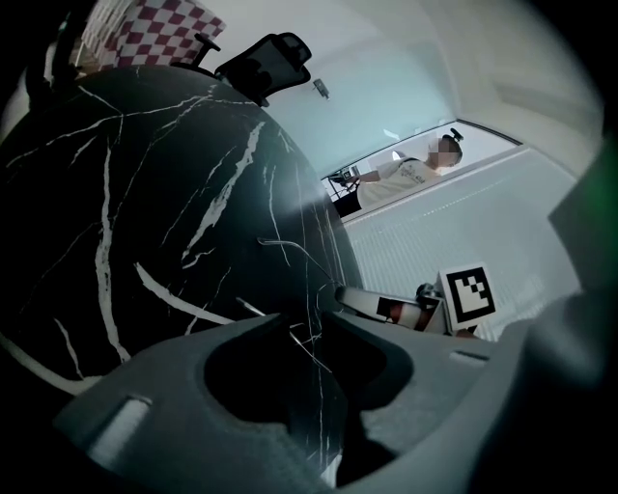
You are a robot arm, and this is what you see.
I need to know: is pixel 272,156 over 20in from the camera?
No.

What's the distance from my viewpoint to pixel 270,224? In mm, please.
193mm.

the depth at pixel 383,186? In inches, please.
36.8in.

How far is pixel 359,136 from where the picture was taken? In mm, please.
1337mm.

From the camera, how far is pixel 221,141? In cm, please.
15.2cm.

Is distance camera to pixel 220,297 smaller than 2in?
No.

